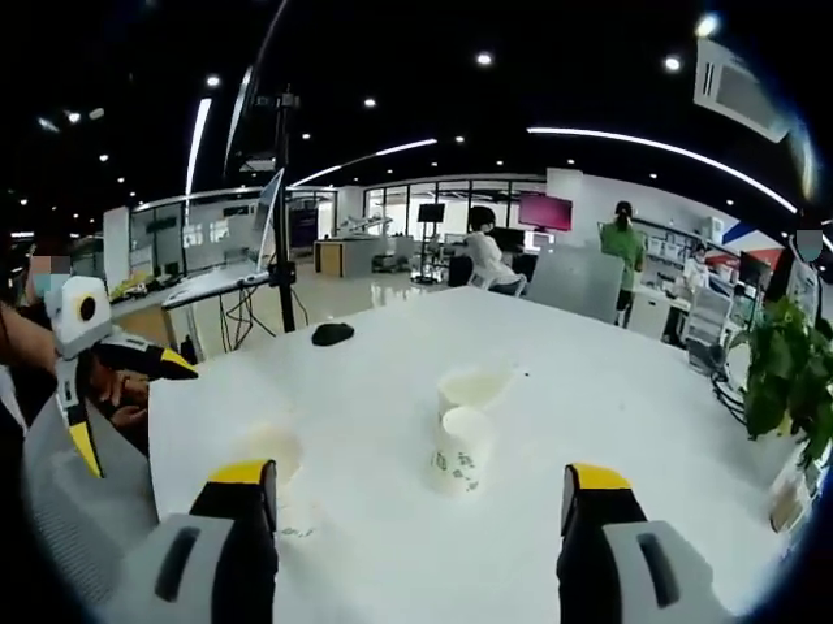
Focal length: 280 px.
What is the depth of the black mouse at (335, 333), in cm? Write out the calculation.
Real size ≈ 9.2 cm
Endpoints: (312, 335), (353, 332)
Size in pixels = √((353 - 312)² + (335 - 332)²) = 41 px
Distance from the camera = focal length · real size / size in pixels = 280 · 9.2 / 41 = 62.8 cm
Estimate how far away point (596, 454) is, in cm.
29.0
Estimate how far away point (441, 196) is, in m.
5.397
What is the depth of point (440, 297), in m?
1.005
